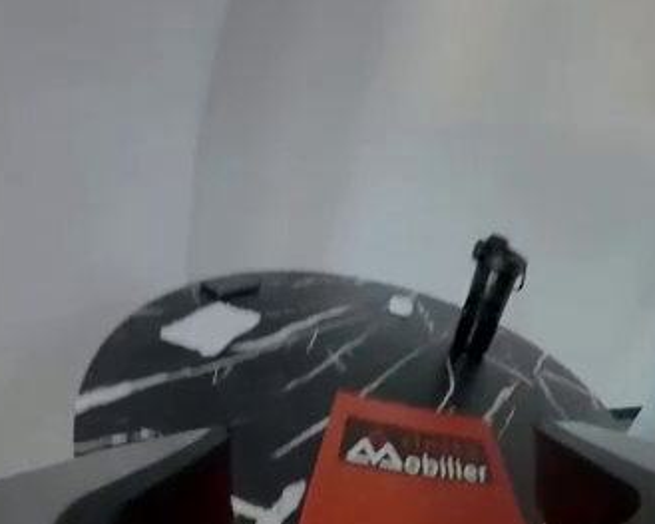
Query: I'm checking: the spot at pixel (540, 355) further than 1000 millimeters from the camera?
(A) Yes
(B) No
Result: B
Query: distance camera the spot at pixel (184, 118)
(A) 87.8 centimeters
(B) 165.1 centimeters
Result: A
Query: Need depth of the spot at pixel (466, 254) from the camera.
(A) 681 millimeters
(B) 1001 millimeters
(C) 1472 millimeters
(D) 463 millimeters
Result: B
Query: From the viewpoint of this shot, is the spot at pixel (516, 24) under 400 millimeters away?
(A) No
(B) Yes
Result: A
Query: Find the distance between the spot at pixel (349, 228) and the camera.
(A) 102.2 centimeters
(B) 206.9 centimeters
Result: A
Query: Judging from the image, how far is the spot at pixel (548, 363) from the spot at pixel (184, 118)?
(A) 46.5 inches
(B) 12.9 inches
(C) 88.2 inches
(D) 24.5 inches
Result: A
